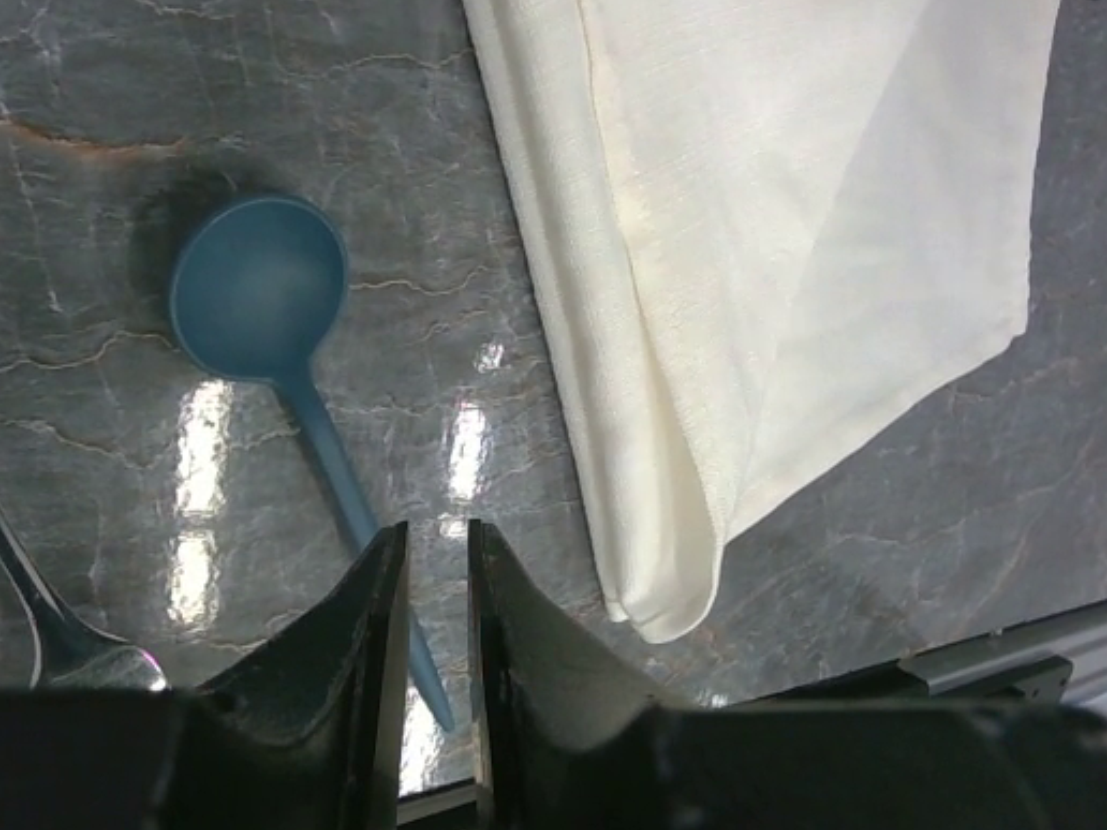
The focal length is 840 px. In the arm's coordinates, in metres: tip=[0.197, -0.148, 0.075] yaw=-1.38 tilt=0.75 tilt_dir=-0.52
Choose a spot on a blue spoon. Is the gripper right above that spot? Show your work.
Blue spoon: pixel (258, 286)
Going straight down, the gripper lands at: (294, 440)
Error right in the image: about -0.011 m
Error up in the image: about 0.040 m
Image right, in the arm's axes = (cos(yaw), sin(yaw)) = (cos(-1.38), sin(-1.38)) = (0.190, -0.982)
Image up, in the arm's axes = (-sin(yaw), cos(yaw)) = (0.982, 0.190)
Move = error right * image right + error up * image up = -0.011 * (0.190, -0.982) + 0.040 * (0.982, 0.190) = (0.037, 0.018) m
Goal = tip + move = (0.197, -0.148) + (0.037, 0.018) = (0.234, -0.130) m
Distance to move = sqrt(0.037^2 + 0.018^2) = 0.041 m
Lined up (within 0.02 m)? 0.041 >= 0.02, so no
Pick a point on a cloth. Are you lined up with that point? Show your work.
Cloth: pixel (769, 125)
Going straight down, the gripper lands at: (294, 440)
Error right in the image: about 0.157 m
Error up in the image: about 0.073 m
Image right, in the arm's axes = (cos(yaw), sin(yaw)) = (cos(-1.38), sin(-1.38)) = (0.190, -0.982)
Image up, in the arm's axes = (-sin(yaw), cos(yaw)) = (0.982, 0.190)
Move = error right * image right + error up * image up = 0.157 * (0.190, -0.982) + 0.073 * (0.982, 0.190) = (0.102, -0.140) m
Goal = tip + move = (0.197, -0.148) + (0.102, -0.140) = (0.299, -0.288) m
Distance to move = sqrt(0.102^2 + (-0.140)^2) = 0.173 m
Lined up (within 0.02 m)? 0.173 >= 0.02, so no
